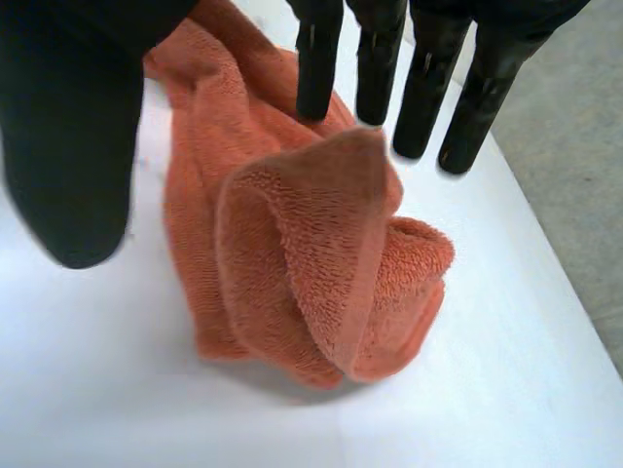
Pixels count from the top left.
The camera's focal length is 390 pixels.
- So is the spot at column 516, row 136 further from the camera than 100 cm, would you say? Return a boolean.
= False
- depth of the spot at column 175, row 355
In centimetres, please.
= 20.5
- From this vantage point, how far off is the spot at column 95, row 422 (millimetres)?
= 172
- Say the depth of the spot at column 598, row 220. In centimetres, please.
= 62.0
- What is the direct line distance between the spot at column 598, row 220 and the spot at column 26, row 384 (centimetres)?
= 75.5
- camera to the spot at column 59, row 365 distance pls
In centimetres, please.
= 17.6
